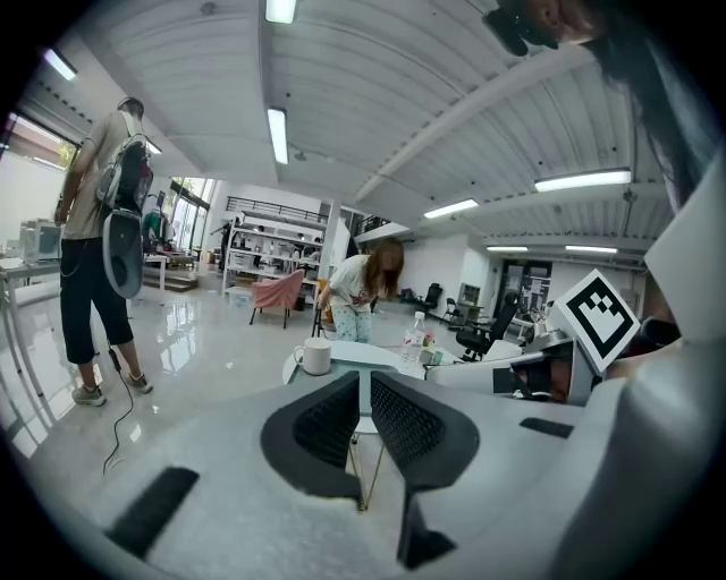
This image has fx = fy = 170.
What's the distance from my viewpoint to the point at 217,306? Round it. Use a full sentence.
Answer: Looking through the camera, the point at 217,306 is about 2.4 meters away.
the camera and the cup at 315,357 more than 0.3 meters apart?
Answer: yes
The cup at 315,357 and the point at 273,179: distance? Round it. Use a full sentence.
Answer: Taking depth into account, the cup at 315,357 and the point at 273,179 are 4.4 meters apart.
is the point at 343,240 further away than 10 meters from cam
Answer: no
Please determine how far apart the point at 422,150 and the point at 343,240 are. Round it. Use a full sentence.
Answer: The straight-line distance between the point at 422,150 and the point at 343,240 is 4.5 meters.
